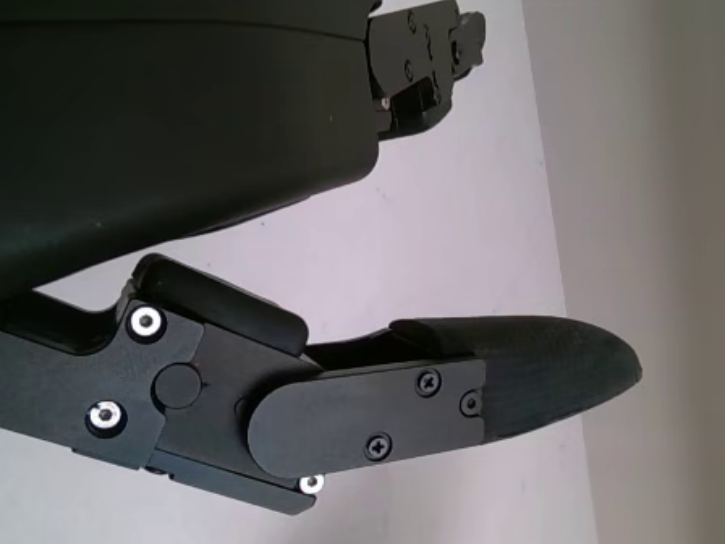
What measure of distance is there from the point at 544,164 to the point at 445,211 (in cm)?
18.4

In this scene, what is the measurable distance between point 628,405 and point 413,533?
296mm

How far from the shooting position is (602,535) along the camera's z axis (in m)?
0.61

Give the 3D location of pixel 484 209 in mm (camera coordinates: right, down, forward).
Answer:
(87, -44, 464)

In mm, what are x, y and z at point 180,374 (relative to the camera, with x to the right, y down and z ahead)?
(-22, 13, 76)

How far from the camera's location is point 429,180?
402 mm

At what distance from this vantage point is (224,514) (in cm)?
24.4

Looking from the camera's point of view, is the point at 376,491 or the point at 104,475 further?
the point at 376,491

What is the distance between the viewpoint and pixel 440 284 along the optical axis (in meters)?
0.40

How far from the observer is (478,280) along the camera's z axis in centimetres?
44.7

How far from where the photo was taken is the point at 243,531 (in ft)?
0.83

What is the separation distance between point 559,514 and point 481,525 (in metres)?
0.14

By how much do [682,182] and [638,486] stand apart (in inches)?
10.82

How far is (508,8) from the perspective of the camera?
1.703 feet

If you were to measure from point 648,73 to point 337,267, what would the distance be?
0.33m

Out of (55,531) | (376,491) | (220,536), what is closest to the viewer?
(55,531)

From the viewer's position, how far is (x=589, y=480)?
604 millimetres

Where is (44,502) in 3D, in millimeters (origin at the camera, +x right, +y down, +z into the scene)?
(-97, 70, 184)

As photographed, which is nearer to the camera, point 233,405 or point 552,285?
point 233,405

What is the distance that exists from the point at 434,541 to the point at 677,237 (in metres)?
0.31

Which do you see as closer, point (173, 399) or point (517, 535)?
point (173, 399)

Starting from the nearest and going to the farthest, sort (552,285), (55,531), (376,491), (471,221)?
(55,531), (376,491), (471,221), (552,285)

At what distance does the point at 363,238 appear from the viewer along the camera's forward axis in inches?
13.28
